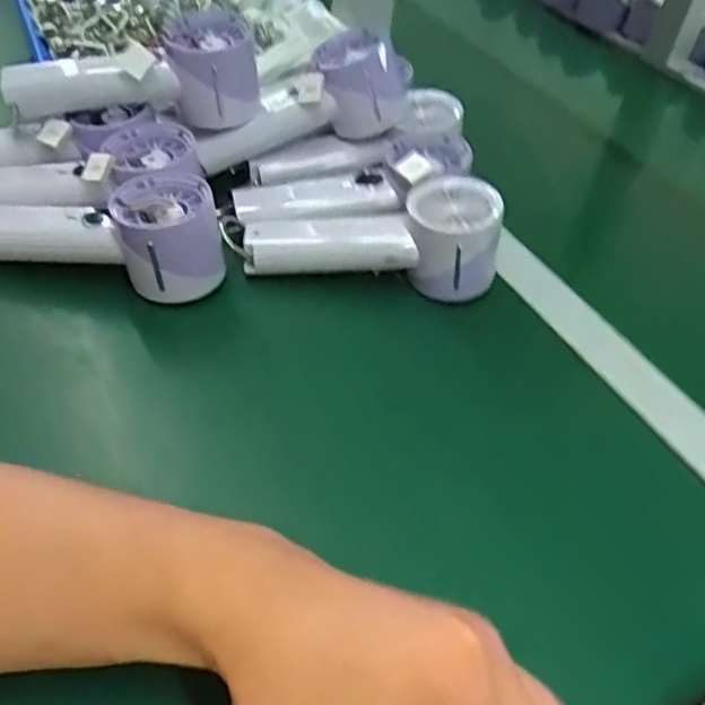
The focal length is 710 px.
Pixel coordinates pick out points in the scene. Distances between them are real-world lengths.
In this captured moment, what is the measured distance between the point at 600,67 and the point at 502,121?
15.4 centimetres

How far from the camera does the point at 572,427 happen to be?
63.9 centimetres

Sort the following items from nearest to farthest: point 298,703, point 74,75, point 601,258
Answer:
point 298,703 → point 74,75 → point 601,258

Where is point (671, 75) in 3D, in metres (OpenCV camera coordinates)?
(0.389, -0.338, 0.862)

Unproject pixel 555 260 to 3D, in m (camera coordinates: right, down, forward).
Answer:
(0.297, -0.135, 1.035)

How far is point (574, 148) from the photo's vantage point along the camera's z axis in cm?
100.0

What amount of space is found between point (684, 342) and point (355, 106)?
0.63 metres

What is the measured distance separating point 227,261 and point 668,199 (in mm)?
687

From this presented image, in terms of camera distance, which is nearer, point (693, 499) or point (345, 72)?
point (345, 72)

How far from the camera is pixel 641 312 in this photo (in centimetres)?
99.0

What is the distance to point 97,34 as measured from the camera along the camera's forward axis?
62.3 cm

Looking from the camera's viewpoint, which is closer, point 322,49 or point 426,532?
point 322,49

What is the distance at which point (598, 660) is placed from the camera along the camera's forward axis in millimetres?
689

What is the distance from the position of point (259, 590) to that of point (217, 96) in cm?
36.4

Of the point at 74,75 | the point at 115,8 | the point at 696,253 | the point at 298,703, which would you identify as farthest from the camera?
the point at 696,253

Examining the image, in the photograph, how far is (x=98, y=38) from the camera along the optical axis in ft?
2.08

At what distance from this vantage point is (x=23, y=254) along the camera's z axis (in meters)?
0.47

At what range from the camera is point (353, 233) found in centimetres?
49.0

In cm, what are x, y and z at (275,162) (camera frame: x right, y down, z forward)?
(-6.0, -14.8, 55.1)

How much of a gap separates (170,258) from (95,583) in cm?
22.9

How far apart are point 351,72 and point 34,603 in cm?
40.2

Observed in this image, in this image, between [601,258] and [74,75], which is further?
[601,258]

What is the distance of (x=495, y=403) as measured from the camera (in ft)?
2.01
